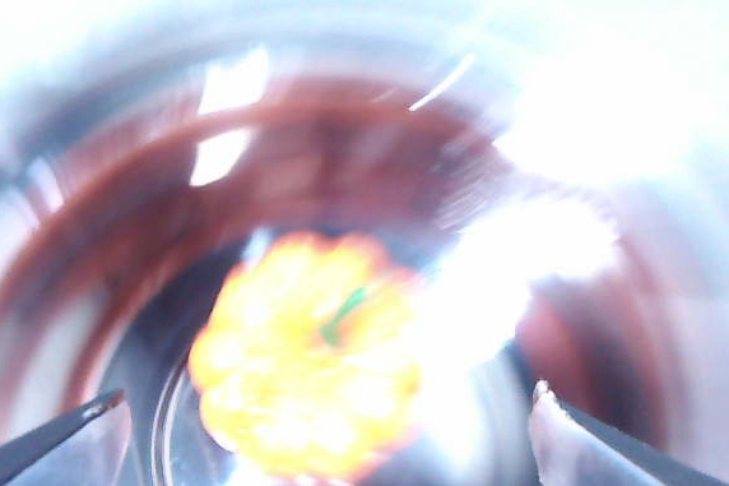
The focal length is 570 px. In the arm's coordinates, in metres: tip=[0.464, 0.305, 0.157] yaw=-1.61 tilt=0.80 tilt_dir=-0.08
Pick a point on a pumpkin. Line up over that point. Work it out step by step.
Pumpkin: pixel (302, 360)
Going straight down, the gripper lands at: (323, 436)
Gap right in the picture ≈ -0.007 m
Gap up in the picture ≈ 0.022 m
Picture right, in the arm's axes = (cos(yaw), sin(yaw)) = (cos(-1.61), sin(-1.61)) = (-0.039, -0.999)
Picture up, in the arm's axes = (-sin(yaw), cos(yaw)) = (0.999, -0.039)
Move = gap right × picture right + gap up × picture up = -0.007 × (-0.039, -0.999) + 0.022 × (0.999, -0.039) = (0.022, 0.006) m
New position = tip + move = (0.464, 0.305) + (0.022, 0.006) = (0.486, 0.311) m
Length of the move = √(0.022² + 0.006²) = 0.023 m
Lined up before moving (within 0.02 m)? 0.023 ≥ 0.02, so no
